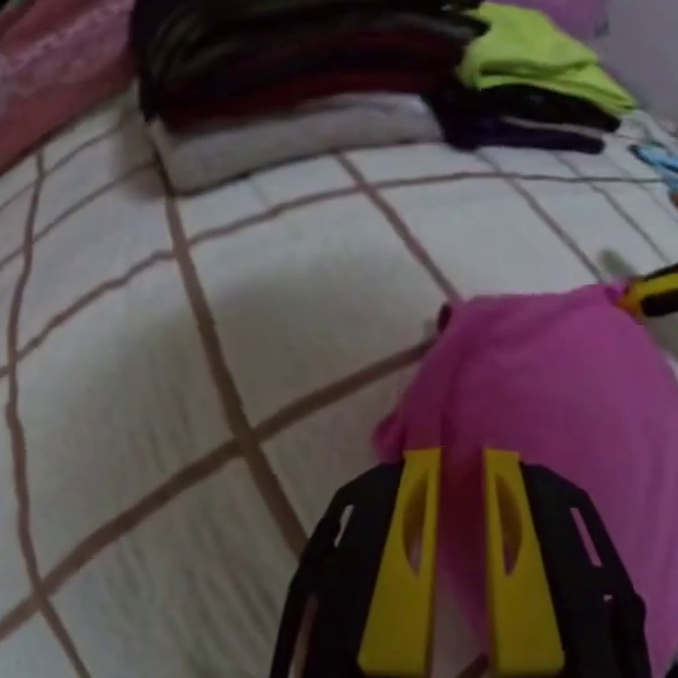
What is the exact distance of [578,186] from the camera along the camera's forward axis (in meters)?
0.476

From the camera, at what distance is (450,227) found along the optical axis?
36.4 centimetres

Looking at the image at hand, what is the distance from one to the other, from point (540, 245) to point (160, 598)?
0.472 meters

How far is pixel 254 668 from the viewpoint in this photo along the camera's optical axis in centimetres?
15.0

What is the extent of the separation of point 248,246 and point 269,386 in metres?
0.149

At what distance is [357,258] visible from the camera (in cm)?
32.9

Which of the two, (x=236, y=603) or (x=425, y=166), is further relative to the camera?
(x=425, y=166)

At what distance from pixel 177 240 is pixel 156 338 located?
0.116m

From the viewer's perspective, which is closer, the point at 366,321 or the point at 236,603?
the point at 236,603

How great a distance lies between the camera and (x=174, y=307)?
299 millimetres

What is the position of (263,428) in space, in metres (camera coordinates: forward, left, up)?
(0.236, 0.052, -0.057)

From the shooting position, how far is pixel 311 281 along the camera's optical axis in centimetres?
31.1

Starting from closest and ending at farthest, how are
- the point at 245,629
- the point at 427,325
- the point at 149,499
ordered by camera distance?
the point at 245,629 < the point at 149,499 < the point at 427,325

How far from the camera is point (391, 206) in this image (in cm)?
37.7

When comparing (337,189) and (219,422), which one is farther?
(337,189)

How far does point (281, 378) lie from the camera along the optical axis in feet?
0.845

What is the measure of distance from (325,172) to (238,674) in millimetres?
465

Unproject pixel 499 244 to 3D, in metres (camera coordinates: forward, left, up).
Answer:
(0.356, -0.161, 0.109)

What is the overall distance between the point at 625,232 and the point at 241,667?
0.660 meters

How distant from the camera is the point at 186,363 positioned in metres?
0.268

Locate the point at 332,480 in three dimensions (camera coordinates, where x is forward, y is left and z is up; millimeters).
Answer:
(215, 7, -87)

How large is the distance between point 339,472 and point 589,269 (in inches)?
14.26

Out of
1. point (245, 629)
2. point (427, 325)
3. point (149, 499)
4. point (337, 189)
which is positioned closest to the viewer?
point (245, 629)
